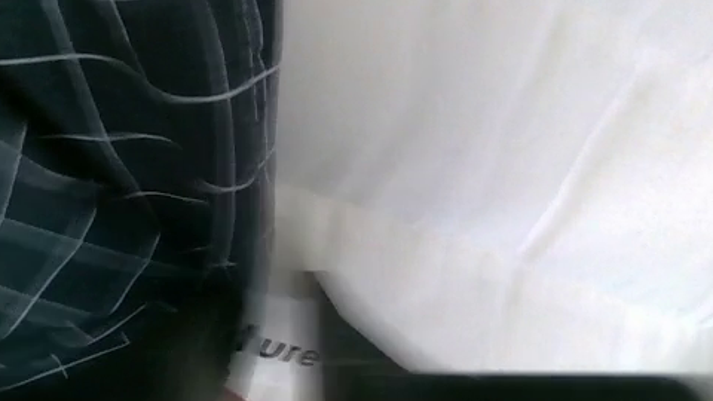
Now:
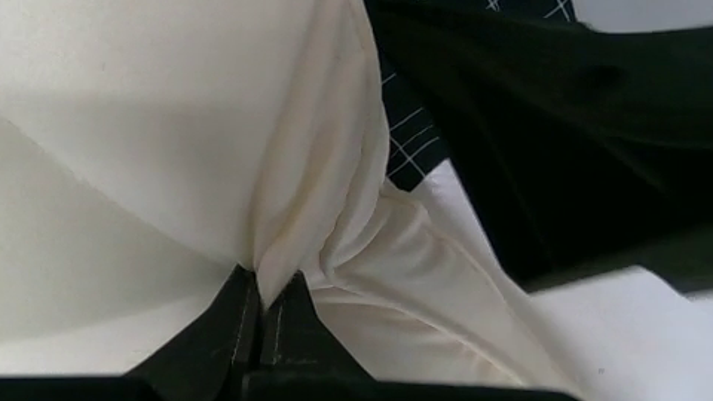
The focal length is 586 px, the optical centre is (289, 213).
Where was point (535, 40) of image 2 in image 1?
moved
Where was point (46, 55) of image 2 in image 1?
out of view
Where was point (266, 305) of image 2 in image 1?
on the gripper
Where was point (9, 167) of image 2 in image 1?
out of view
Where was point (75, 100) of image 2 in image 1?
out of view
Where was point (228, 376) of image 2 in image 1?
on the gripper
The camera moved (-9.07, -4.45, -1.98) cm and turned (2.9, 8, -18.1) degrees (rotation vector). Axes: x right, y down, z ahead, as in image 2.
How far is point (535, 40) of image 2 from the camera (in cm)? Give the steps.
Match in image 1: it moved, so can't triangulate
Depth: about 10.5 cm
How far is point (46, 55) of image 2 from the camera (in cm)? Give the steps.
Match in image 1: out of view, so can't triangulate
Depth: about 14.8 cm
